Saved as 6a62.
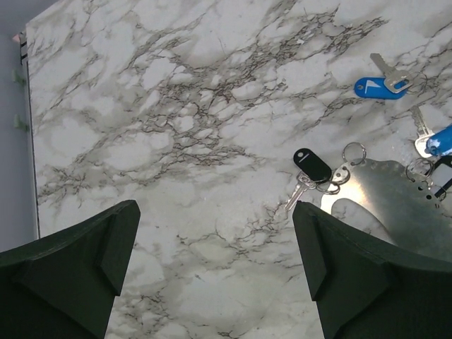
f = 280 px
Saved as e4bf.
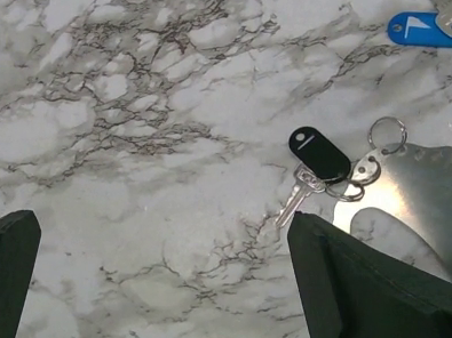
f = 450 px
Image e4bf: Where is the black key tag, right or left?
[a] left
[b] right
b
